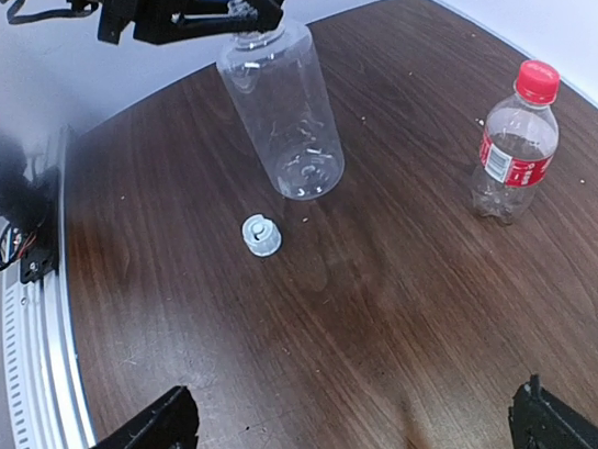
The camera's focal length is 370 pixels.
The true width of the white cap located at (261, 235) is 3 cm.
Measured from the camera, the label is 27 cm away.
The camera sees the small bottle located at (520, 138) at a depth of 25 cm.
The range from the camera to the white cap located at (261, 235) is 33 cm.
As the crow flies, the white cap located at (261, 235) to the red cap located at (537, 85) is 26 cm.
